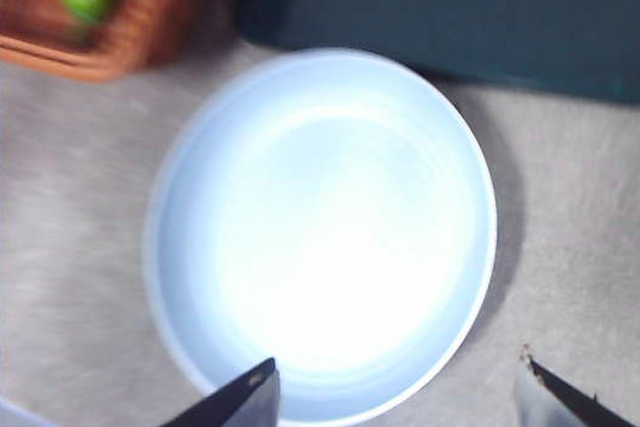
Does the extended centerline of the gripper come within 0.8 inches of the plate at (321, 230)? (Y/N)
N

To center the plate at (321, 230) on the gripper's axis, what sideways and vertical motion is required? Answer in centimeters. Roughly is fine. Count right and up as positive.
-4, -2

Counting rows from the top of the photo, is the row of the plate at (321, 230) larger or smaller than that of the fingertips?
smaller

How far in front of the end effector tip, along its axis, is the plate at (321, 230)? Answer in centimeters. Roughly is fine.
19

